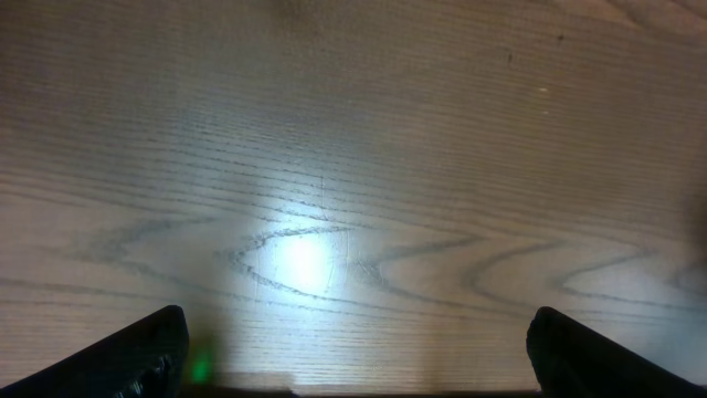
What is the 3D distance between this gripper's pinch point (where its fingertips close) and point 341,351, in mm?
274

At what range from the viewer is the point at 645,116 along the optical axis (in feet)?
0.952

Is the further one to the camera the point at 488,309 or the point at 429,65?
the point at 488,309

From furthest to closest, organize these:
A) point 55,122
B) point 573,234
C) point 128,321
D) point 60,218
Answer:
point 573,234, point 128,321, point 60,218, point 55,122

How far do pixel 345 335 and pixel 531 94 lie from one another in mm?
260

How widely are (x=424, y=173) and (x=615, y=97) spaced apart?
0.531ft

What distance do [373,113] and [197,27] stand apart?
12.3 cm

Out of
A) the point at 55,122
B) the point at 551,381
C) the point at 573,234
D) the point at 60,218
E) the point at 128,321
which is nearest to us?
the point at 551,381

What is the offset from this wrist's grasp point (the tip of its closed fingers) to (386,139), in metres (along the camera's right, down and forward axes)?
(0.023, -0.077, 0.168)

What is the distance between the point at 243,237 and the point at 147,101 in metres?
0.115

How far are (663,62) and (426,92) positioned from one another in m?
0.189

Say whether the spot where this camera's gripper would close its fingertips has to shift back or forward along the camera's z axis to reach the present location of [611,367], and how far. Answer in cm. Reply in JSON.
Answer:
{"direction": "back", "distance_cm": 3.1}

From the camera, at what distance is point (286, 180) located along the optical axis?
0.867 feet

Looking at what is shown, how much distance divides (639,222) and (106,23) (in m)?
0.451

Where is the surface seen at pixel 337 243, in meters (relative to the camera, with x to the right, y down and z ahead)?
(-0.015, 0.036, 0.294)

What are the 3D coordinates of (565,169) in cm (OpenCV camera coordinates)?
(17.5, -2.5, 29.8)

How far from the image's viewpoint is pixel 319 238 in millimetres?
289

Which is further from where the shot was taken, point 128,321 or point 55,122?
point 128,321

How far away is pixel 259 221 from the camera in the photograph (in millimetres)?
275

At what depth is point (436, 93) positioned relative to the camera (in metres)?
0.255

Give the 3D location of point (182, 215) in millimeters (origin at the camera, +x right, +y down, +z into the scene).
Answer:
(-127, 11, 262)

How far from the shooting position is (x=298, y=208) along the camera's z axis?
27.5 centimetres

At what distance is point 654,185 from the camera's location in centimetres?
32.1

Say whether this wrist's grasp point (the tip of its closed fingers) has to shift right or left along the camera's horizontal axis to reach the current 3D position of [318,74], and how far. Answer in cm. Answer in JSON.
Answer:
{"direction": "left", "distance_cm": 2.3}

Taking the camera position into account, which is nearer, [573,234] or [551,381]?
[551,381]

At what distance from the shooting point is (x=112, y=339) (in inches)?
2.88

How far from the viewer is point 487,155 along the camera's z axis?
0.282 metres
